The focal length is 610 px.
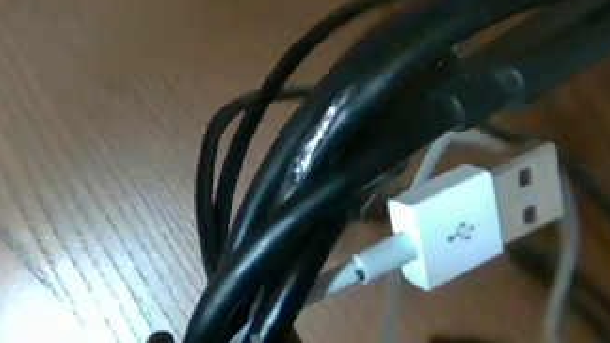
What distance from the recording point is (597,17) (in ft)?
0.349

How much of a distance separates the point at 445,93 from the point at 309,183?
0.080 ft

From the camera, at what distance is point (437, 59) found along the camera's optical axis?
92 mm

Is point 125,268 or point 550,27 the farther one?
point 125,268

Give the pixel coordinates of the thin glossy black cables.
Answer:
[360,115]

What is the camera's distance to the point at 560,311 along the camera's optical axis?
0.255 metres

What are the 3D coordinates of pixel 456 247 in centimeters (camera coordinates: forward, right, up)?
(11.7, 2.7, -1.4)

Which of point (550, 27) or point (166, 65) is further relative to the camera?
point (166, 65)

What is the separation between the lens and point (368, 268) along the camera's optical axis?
108mm

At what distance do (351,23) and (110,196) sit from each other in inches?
5.11

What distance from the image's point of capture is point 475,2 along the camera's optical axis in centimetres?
9.2

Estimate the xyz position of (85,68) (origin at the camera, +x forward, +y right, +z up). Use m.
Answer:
(0.270, -0.101, 0.047)

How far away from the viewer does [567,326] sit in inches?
10.03

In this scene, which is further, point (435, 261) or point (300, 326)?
point (300, 326)

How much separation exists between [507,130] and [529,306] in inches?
2.73

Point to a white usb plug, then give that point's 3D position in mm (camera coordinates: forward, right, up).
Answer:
[482, 217], at (118, 32, -8)

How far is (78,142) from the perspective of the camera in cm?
26.8

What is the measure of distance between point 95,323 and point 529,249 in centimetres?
18.5

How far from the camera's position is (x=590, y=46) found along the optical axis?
10.5 centimetres
